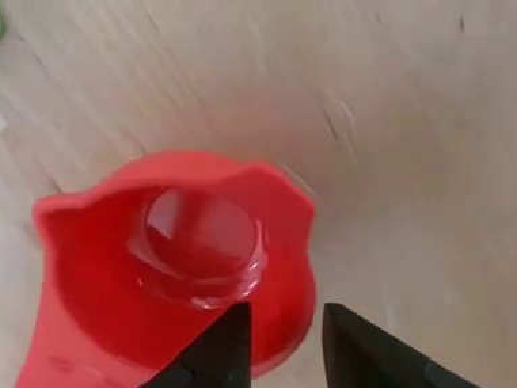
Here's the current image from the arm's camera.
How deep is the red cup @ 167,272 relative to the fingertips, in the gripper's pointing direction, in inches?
0.7 inches

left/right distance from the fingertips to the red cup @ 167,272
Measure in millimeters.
Left by 33 millimeters

